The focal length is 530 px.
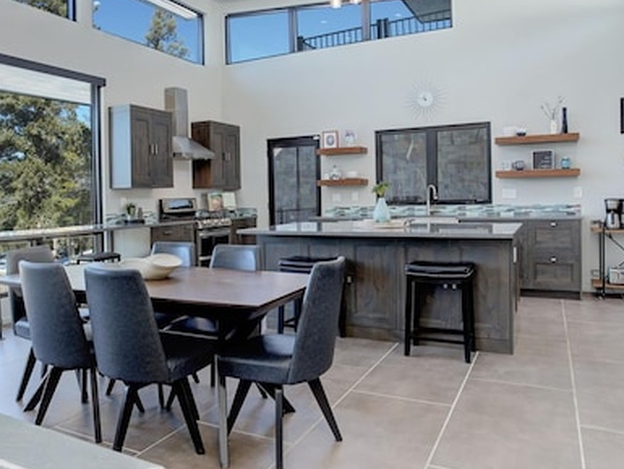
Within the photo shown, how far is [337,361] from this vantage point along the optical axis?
13.5 feet

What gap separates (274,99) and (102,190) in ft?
10.3

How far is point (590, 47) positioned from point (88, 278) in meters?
6.61

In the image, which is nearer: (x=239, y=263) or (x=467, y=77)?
(x=239, y=263)

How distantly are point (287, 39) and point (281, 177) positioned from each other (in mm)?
2148

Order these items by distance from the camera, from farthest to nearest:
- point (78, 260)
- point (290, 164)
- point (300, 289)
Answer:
1. point (290, 164)
2. point (78, 260)
3. point (300, 289)

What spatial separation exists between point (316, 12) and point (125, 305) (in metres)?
6.71

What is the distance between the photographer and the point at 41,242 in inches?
210

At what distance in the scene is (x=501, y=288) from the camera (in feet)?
14.1

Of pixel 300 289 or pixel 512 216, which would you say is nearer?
pixel 300 289

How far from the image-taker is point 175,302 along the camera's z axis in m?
2.64

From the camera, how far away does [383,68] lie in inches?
299

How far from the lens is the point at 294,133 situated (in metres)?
8.20

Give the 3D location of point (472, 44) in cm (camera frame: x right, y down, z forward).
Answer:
(211, -252, 716)

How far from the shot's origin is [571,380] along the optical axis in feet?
12.2

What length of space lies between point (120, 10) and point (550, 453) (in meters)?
6.67

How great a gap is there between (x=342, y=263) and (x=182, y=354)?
0.93 metres

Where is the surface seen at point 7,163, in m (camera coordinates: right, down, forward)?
(-3.17, -0.74, 5.29)

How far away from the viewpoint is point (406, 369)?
155 inches

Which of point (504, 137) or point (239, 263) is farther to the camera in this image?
point (504, 137)

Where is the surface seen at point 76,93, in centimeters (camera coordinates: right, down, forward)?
(-280, -168, 608)

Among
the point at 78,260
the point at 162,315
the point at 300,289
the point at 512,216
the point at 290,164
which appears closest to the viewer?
the point at 300,289

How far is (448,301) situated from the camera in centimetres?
448
